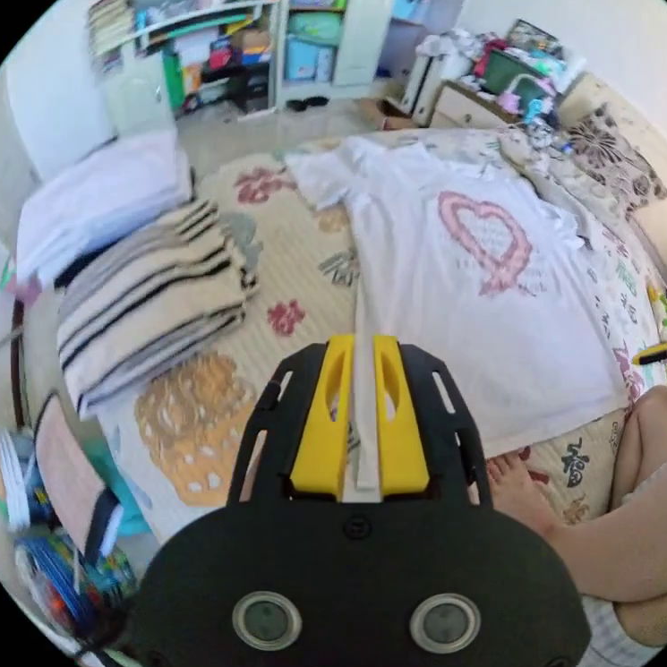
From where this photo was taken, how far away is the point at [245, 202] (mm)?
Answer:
Looking through the camera, the point at [245, 202] is about 418 mm away.
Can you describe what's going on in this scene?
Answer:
Someone is sitting barefoot on a bed in a bedroom where laundry is being sorted. A gripper with yellow jaws is at work over the bed, which has a patterned cover and piles of clothing. Shelves and a cluttered bedside cabinet stand in the background.
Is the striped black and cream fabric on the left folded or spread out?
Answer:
It is folded into a pile.
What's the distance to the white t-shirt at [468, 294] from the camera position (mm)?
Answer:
Along the camera's viewing axis, the white t-shirt at [468, 294] is 375 mm out.
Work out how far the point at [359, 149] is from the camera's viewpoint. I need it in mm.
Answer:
The point at [359, 149] is at a depth of 522 mm.
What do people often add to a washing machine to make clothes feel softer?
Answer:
Fabric softener
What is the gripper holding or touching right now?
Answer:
It has the edge of a white t-shirt between its yellow jaws.
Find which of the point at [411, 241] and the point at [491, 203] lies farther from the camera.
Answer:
Between the point at [411, 241] and the point at [491, 203], the one lying at greater depth is the point at [491, 203].
